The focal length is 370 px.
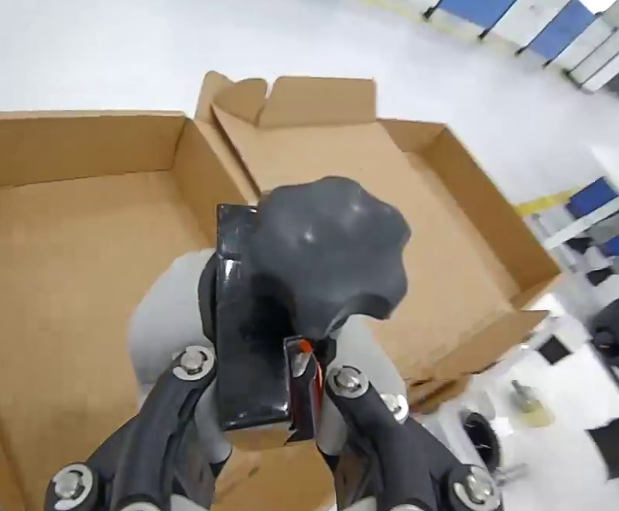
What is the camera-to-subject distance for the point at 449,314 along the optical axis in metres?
0.394

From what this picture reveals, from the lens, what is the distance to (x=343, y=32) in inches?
121.62

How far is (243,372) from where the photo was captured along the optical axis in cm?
8.5

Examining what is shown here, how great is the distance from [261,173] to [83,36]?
1.656 m

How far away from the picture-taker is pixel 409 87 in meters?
3.142

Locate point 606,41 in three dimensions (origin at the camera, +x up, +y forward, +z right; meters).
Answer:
(3.093, 5.681, 4.285)

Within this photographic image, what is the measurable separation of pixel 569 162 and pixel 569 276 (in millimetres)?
2214

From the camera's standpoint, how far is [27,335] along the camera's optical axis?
0.737 ft

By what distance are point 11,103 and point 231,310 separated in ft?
4.904

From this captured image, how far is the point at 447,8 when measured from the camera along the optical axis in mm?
4483

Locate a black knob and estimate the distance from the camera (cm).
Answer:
(327,251), 7.0 cm

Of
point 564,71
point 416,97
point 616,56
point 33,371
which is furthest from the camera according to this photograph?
point 564,71

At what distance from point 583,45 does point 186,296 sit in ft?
25.177

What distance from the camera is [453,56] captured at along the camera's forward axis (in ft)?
14.146

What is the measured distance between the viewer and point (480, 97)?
3.971 metres

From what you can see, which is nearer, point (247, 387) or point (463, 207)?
point (247, 387)

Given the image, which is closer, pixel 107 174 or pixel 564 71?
pixel 107 174

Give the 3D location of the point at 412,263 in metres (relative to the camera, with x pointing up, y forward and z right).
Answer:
(-0.009, 0.409, 0.109)
